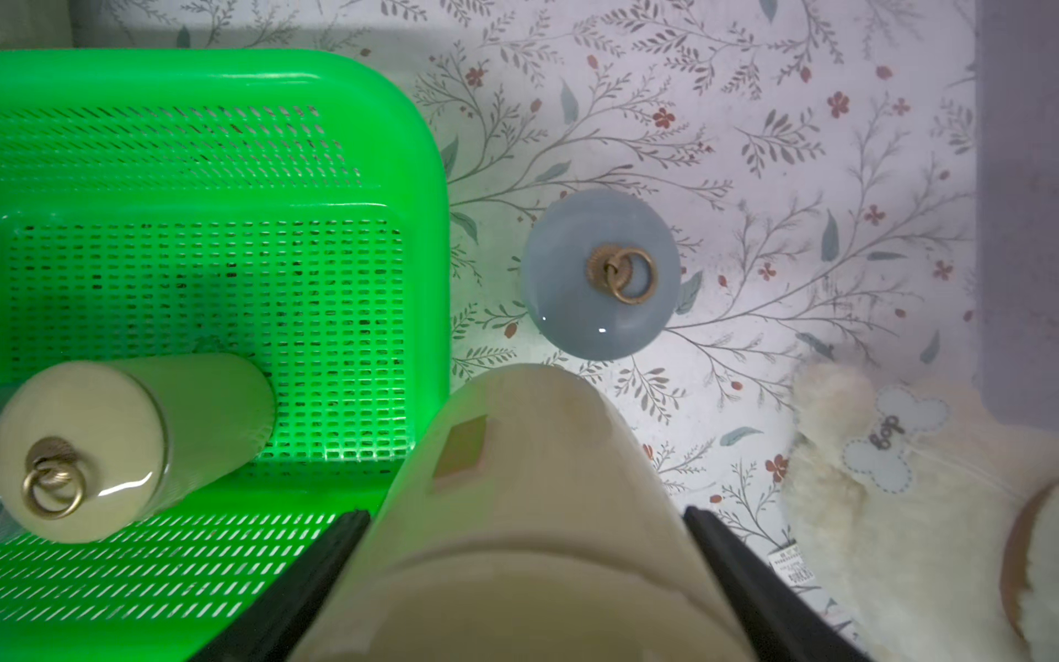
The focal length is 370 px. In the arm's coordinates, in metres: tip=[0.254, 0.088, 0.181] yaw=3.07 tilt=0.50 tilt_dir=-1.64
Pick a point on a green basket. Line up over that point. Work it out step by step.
Green basket: at (222, 189)
Where the gripper would land: (527, 409)
Gap right in the picture ≈ -0.210 m
Gap up in the picture ≈ 0.140 m
Picture right, in the arm's axes = (cos(yaw), sin(yaw)) = (cos(3.07), sin(3.07)) = (-0.997, 0.072)
Picture up, in the arm's axes = (-sin(yaw), cos(yaw)) = (-0.072, -0.997)
Move = gap right · picture right + gap up · picture up = -0.210 · (-0.997, 0.072) + 0.140 · (-0.072, -0.997) = (0.199, -0.155) m
Goal = tip + move = (0.254, 0.088) + (0.199, -0.155) = (0.453, -0.067) m
Length of the move = √(0.199² + (-0.155)²) = 0.252 m
Lined up already (within 0.02 m)? 0.252 ≥ 0.02, so no
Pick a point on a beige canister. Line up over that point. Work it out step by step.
Beige canister: at (119, 435)
Where the gripper would land: (527, 409)
Gap right in the picture ≈ -0.188 m
Gap up in the picture ≈ 0.005 m, after correcting for the viewing angle (in raw pixels, the point is below the landing spot)
Picture right, in the arm's axes = (cos(yaw), sin(yaw)) = (cos(3.07), sin(3.07)) = (-0.997, 0.072)
Picture up, in the arm's axes = (-sin(yaw), cos(yaw)) = (-0.072, -0.997)
Move = gap right · picture right + gap up · picture up = -0.188 · (-0.997, 0.072) + 0.005 · (-0.072, -0.997) = (0.187, -0.019) m
Goal = tip + move = (0.254, 0.088) + (0.187, -0.019) = (0.441, 0.069) m
Length of the move = √(0.187² + (-0.019)²) = 0.188 m
Lined up already (within 0.02 m)? 0.188 ≥ 0.02, so no
